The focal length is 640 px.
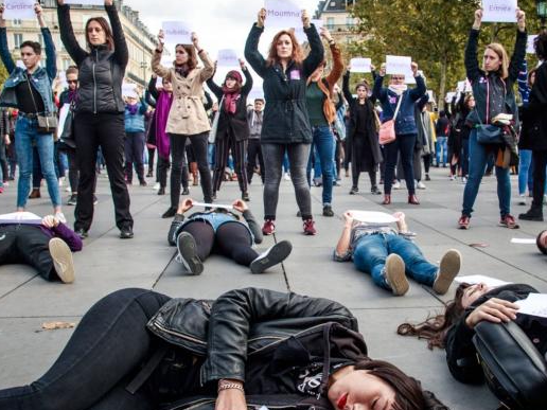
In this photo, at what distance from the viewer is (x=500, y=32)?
2801cm

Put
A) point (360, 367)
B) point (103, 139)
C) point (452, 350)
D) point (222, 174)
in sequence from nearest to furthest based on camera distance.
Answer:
point (360, 367) < point (452, 350) < point (103, 139) < point (222, 174)

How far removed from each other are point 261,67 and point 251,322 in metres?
5.05

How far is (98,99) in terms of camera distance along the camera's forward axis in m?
6.94

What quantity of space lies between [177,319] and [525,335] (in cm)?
137

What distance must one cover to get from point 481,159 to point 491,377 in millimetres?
5564

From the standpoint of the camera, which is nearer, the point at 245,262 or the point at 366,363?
the point at 366,363

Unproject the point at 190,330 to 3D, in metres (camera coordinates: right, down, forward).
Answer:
(-0.31, 0.47, 2.45)

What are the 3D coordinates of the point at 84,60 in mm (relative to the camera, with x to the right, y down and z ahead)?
(-1943, -1488, 7051)

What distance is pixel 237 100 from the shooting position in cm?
1154

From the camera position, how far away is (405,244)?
16.7ft

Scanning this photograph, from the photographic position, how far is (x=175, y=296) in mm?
4639

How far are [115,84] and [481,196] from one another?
7.11m

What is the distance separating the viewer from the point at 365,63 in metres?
12.1

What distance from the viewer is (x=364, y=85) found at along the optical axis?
12.2 metres

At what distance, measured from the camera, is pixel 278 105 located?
7205 millimetres

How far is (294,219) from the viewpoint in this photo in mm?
8549

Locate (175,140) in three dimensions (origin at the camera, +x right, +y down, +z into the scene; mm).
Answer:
(-1255, -832, 8627)

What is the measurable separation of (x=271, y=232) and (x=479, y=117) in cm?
285

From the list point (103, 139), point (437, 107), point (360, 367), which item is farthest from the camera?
point (437, 107)

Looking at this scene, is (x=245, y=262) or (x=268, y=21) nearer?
(x=245, y=262)

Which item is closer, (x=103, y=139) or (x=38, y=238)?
(x=38, y=238)

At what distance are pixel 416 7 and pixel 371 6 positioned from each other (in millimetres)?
7947
